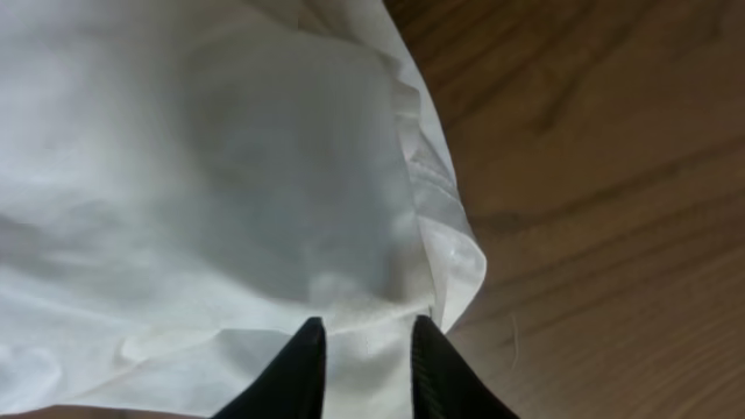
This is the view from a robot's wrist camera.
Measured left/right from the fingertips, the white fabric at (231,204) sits 1.9 inches left.
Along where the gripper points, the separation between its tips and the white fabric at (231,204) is 2.0 inches.
